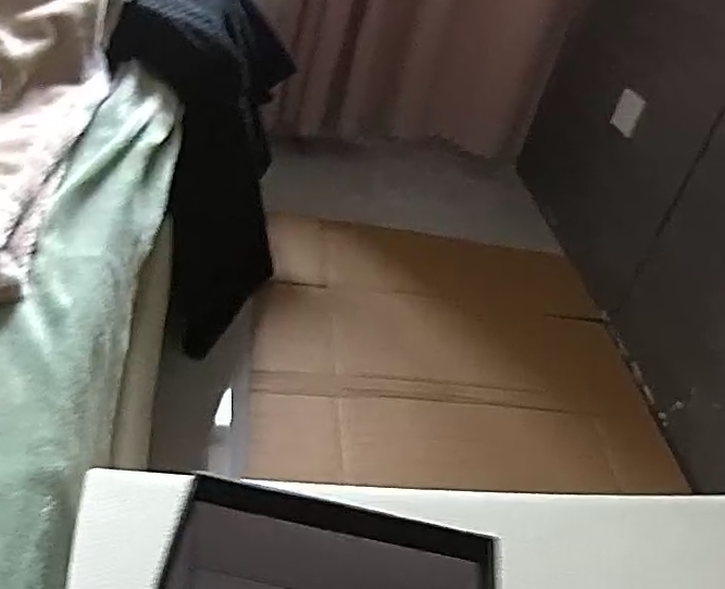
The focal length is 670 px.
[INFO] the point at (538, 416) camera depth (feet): 3.4
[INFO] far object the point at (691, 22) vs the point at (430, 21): point at (430, 21)
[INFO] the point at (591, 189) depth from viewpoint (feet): 4.6
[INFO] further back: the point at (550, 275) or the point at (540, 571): point at (550, 275)
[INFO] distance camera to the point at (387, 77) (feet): 5.2
